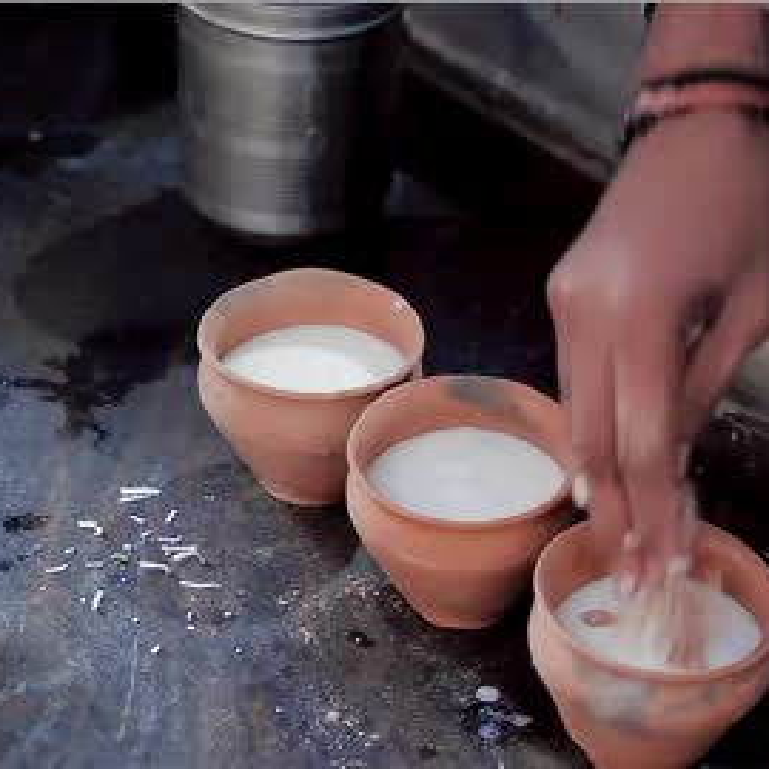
I need the width of the terracotta cup at (457, 548). about 9.1 cm
Compare the black thread bracelet at (759, 115) with the terracotta cup at (457, 548): which one is closer to the camera? the black thread bracelet
Guess how far the red beaded bracelet at (713, 95) is from the lens. about 90.7 cm
